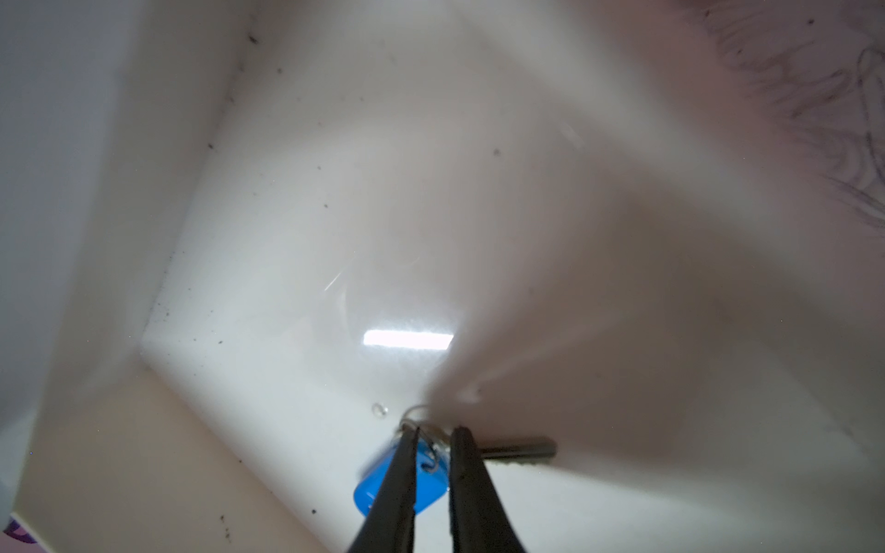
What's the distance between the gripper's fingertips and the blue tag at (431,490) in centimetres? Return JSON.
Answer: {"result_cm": 1.8}
